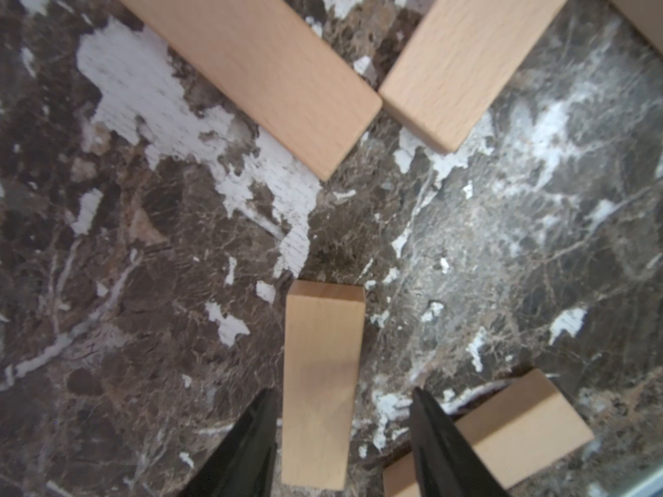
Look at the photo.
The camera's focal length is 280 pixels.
The estimated depth of point (185,375) from the camera is 5.2 in.
The distance between the lens and point (93,93) is 4.0 in.
Point (124,32) is at a depth of 3.7 in.
